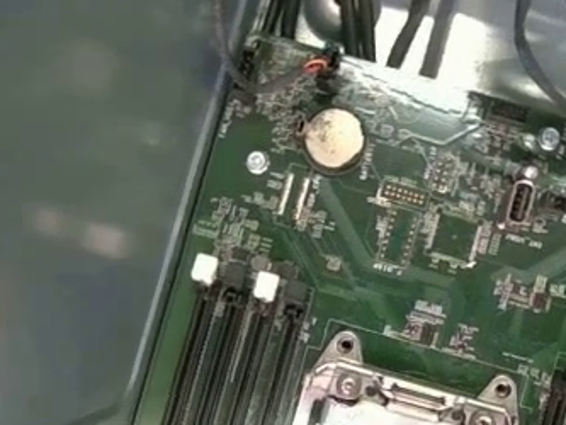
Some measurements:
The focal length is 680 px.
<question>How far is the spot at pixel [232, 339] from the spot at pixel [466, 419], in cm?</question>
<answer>8.3 centimeters</answer>
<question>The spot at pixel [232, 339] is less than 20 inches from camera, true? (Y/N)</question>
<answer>Y</answer>
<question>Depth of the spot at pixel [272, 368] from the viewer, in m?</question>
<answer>0.225 meters</answer>
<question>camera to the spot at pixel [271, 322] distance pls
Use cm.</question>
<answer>22.9 centimeters</answer>
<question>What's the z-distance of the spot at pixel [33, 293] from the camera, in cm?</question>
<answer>15.1 centimeters</answer>
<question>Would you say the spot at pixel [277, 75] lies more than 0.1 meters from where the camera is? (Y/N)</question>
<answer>Y</answer>
